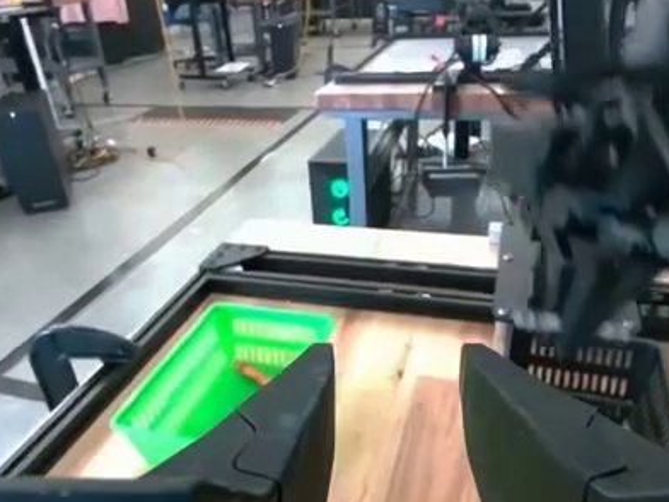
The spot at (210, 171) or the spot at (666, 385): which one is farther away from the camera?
spot at (210, 171)
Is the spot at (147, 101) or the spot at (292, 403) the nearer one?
spot at (292, 403)
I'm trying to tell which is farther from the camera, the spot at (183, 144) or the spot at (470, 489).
spot at (183, 144)
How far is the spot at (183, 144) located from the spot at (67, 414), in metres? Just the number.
3.963
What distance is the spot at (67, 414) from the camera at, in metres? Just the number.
0.435
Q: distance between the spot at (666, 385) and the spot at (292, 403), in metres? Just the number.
0.372
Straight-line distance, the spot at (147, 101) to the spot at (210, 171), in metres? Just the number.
2.159
